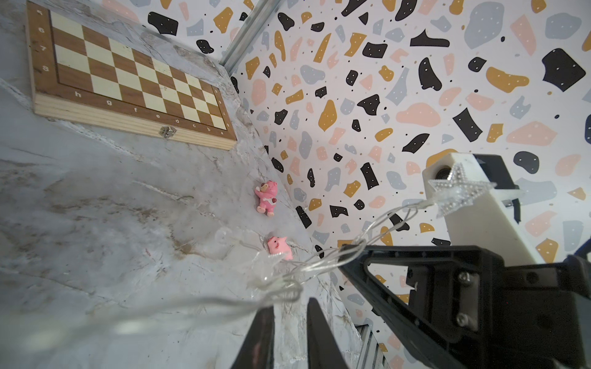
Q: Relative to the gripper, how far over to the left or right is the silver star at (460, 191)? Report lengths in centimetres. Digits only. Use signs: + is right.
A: 11.7
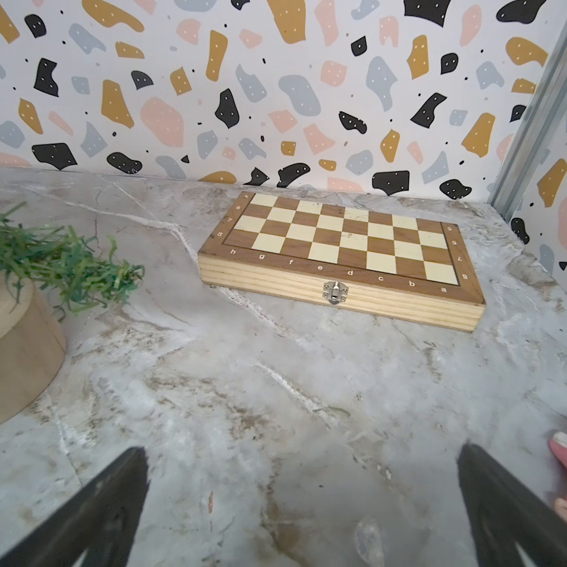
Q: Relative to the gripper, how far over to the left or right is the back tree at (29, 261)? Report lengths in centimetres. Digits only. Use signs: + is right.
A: -12.3
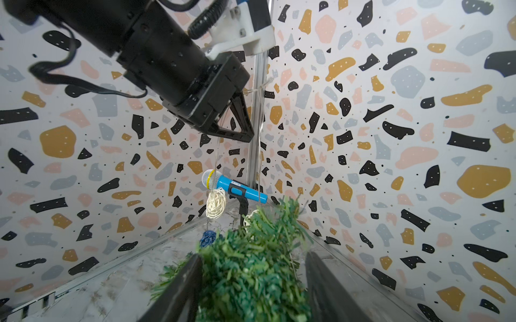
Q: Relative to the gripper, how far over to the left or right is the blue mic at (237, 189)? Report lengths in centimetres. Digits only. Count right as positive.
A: -4.4
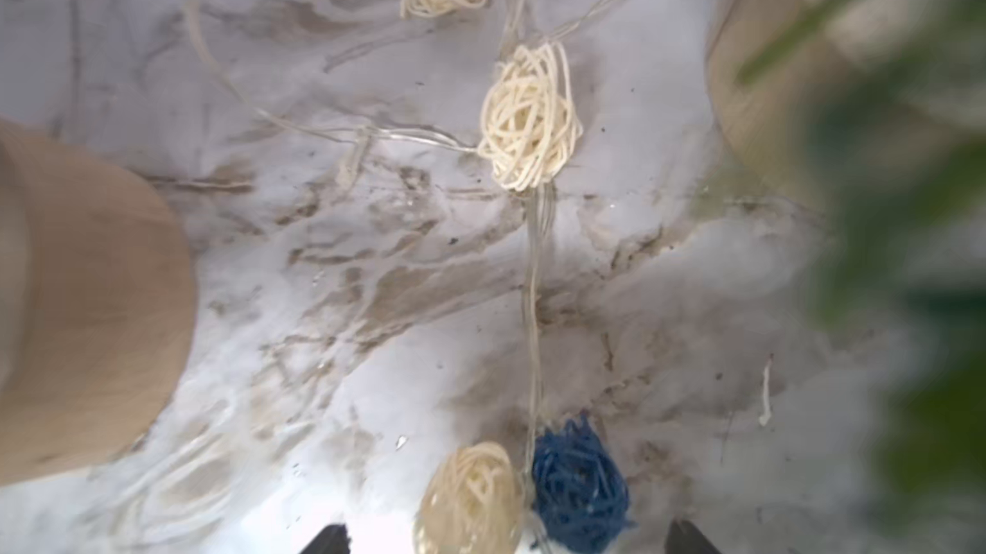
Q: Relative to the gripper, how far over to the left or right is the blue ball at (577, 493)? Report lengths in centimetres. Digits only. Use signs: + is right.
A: 1.7
